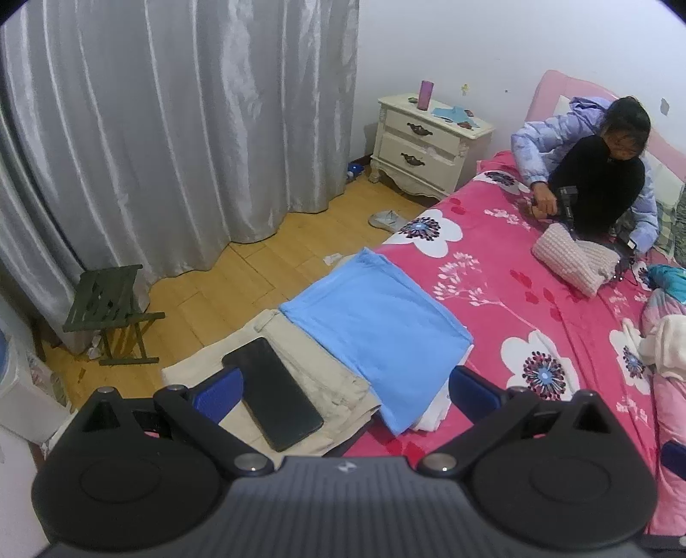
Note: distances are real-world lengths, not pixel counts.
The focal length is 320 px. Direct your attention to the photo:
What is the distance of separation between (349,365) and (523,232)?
83.8cm

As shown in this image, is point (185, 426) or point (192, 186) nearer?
point (185, 426)

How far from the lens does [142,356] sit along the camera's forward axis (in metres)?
1.051

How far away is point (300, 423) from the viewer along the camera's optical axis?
1.297 ft

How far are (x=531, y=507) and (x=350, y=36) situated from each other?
1846 mm

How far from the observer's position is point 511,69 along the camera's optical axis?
4.218ft

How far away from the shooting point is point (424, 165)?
166.0cm

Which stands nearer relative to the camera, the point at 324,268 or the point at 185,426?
the point at 185,426

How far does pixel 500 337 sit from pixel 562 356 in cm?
19.0

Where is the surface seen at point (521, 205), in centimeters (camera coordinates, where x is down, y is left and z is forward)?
(-34.8, -69.9, 110.1)

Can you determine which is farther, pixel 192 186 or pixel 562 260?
pixel 192 186

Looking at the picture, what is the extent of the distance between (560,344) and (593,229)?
1.785 feet

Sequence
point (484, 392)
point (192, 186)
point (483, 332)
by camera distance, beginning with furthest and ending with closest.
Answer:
point (192, 186)
point (483, 332)
point (484, 392)

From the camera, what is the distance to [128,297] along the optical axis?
940 millimetres

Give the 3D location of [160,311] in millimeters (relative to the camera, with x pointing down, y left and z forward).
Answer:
(81, 816, 1247)

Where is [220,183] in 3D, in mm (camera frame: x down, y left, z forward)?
(-509, 582, 1356)

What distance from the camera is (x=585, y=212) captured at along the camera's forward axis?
0.894 metres

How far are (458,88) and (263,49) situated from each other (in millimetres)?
1190

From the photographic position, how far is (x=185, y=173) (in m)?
1.152

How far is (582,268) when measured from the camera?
780 mm

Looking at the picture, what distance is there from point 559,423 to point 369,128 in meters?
2.114

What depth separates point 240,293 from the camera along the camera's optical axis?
1.355 meters

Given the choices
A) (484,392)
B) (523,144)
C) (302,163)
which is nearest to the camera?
(484,392)
